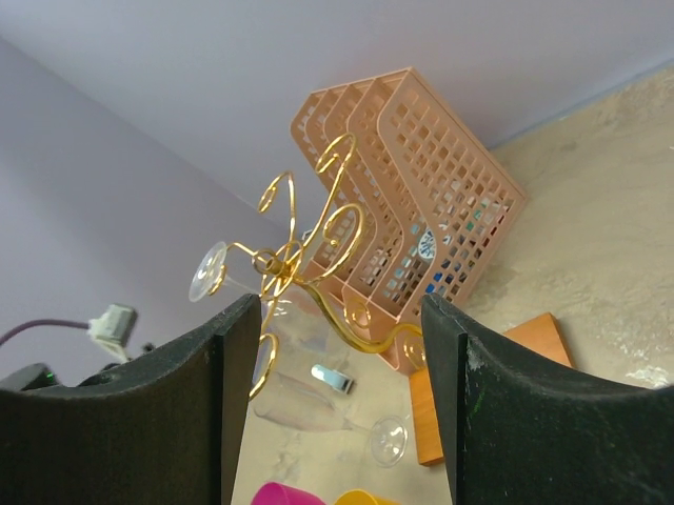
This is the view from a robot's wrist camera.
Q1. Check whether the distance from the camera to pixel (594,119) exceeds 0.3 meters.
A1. yes

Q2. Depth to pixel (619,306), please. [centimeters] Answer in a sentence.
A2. The estimated depth of pixel (619,306) from the camera is 44.1 centimeters.

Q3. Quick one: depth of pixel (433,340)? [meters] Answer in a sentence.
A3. Pixel (433,340) sits 0.131 meters from the camera.

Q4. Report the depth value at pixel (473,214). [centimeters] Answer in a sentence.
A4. Pixel (473,214) has a depth from the camera of 57.4 centimeters.

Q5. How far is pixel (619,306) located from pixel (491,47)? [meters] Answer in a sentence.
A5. Between pixel (619,306) and pixel (491,47), the distance is 0.416 meters.

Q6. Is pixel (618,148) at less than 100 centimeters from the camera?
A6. yes

